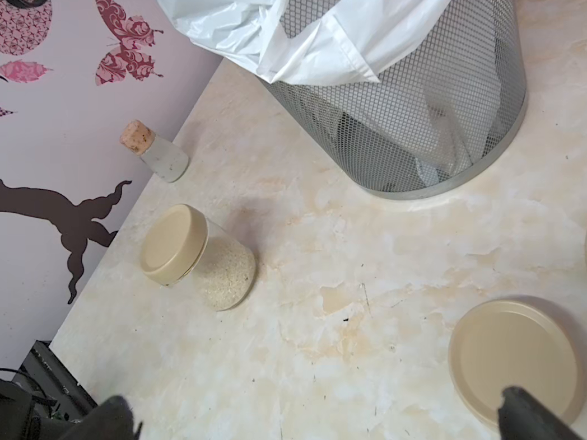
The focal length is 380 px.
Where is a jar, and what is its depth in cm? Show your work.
Position in the image: (193, 256)
Endpoints: (152, 227), (244, 297)
Size in pixels = sqrt((244 - 152)^2 + (297 - 227)^2) = 116 px
Physical size: about 12.9 cm
Depth = focal length * physical size / size in pixels = 380 * 12.9 / 116 = 42.3 cm
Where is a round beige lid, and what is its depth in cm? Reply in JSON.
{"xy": [511, 346], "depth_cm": 26.8}
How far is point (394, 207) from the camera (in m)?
0.403
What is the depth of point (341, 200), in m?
0.452
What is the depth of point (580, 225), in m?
0.295
